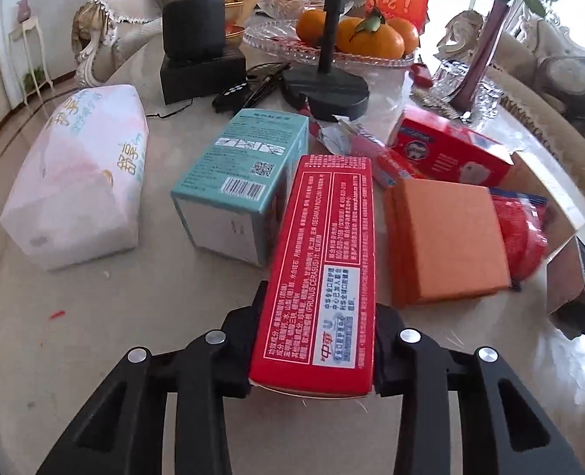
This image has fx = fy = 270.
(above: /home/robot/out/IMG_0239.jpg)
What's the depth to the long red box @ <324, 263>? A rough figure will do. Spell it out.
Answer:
Nine centimetres
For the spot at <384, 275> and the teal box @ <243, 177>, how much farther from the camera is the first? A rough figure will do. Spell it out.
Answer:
Three centimetres
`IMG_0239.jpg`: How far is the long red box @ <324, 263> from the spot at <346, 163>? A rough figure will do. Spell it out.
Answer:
Five centimetres
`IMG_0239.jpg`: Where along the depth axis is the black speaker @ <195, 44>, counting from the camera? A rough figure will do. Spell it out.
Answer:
Twenty-one centimetres
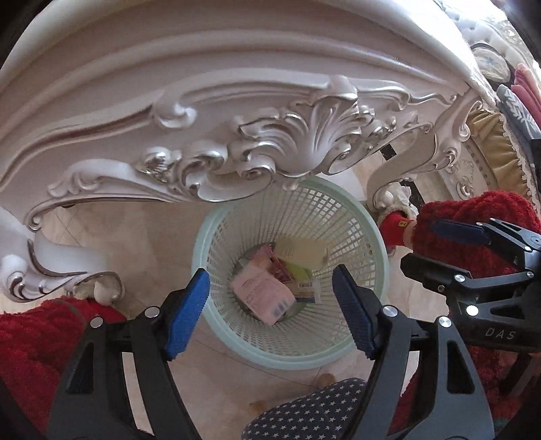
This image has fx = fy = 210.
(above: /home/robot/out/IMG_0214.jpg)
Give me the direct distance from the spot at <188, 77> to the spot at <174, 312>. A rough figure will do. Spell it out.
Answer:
Ten centimetres
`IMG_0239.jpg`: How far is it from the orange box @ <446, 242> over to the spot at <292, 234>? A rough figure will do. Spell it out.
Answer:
Eight centimetres
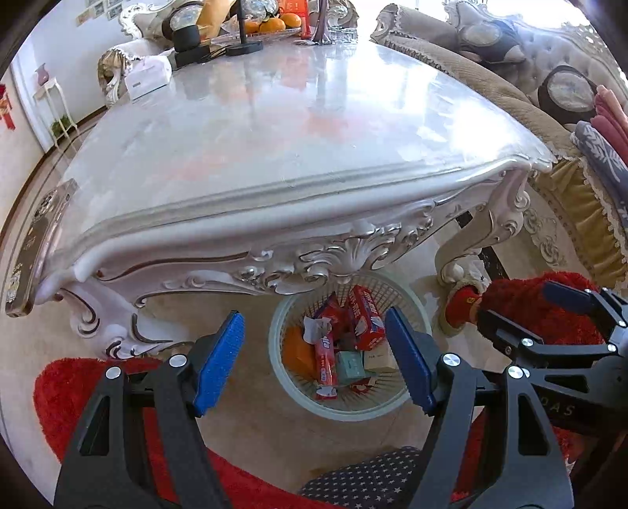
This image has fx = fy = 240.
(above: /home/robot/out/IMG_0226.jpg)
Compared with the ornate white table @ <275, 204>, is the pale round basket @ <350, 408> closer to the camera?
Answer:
No
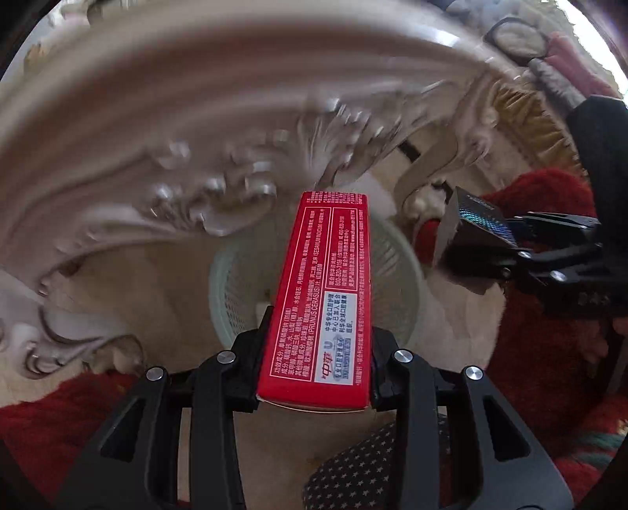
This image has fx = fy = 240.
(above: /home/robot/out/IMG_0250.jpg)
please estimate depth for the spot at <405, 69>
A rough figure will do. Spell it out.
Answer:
Fourteen centimetres
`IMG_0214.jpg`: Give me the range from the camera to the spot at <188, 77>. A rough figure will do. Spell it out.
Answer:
Seven centimetres
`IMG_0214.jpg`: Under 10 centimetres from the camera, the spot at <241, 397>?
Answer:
No
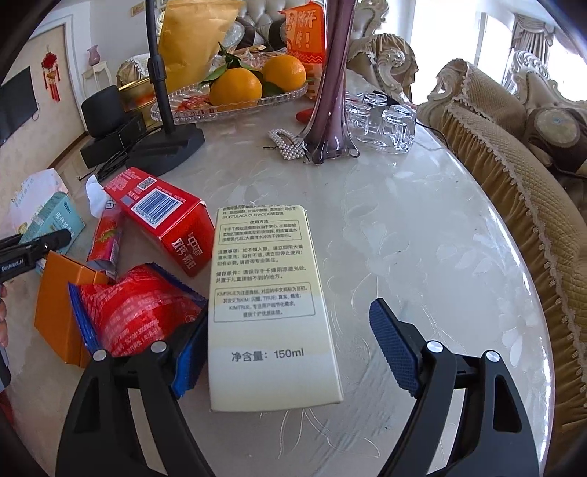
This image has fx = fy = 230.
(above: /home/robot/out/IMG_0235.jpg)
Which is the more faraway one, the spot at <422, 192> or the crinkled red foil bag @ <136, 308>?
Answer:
The spot at <422, 192>
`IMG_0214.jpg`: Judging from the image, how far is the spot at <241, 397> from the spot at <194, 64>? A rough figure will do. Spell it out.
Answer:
Fifty-two centimetres
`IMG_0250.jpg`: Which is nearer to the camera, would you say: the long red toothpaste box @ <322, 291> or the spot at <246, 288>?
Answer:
The long red toothpaste box @ <322, 291>
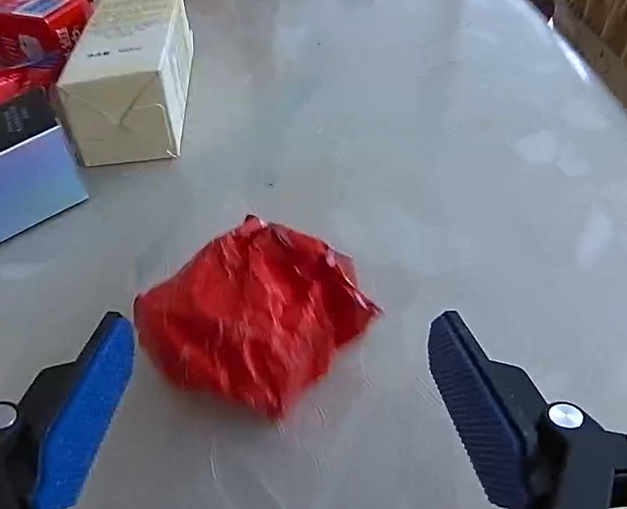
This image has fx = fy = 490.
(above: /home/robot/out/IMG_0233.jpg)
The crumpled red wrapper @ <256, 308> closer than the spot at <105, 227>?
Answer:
Yes
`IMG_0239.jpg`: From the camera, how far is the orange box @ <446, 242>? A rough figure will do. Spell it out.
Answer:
Eleven centimetres
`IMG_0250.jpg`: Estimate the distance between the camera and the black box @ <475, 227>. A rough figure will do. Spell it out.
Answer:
Ten centimetres
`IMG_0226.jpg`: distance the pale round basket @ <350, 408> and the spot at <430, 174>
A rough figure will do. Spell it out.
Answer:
Thirty-three centimetres
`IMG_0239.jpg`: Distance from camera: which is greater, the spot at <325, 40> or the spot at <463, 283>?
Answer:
The spot at <325, 40>
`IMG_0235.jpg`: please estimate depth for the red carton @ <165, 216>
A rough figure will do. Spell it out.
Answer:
Eleven centimetres
